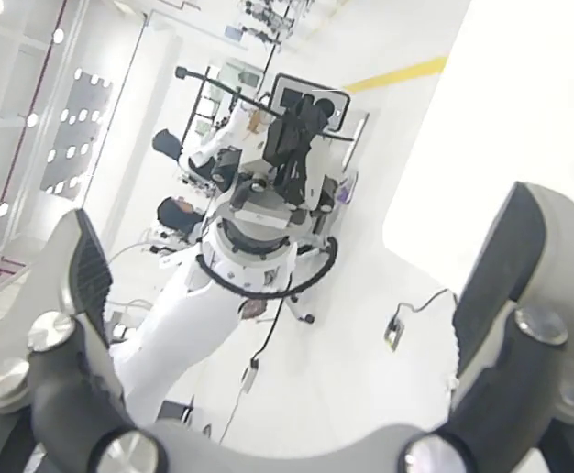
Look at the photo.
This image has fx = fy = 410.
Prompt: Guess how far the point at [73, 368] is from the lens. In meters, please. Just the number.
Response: 0.080

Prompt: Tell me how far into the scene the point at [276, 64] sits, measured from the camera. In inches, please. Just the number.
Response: 269.5

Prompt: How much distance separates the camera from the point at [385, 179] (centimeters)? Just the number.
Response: 241.5

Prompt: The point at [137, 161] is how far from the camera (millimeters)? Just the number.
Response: 6953

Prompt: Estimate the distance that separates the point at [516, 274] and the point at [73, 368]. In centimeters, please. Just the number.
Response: 8.9

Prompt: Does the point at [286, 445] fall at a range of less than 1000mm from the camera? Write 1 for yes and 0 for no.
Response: 0

